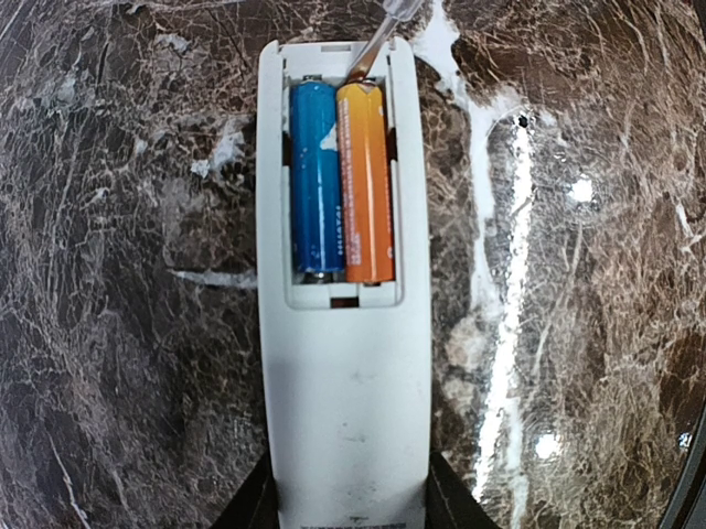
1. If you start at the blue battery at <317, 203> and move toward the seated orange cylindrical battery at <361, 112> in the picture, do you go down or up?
Up
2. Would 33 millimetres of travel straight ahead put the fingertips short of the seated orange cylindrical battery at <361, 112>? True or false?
False
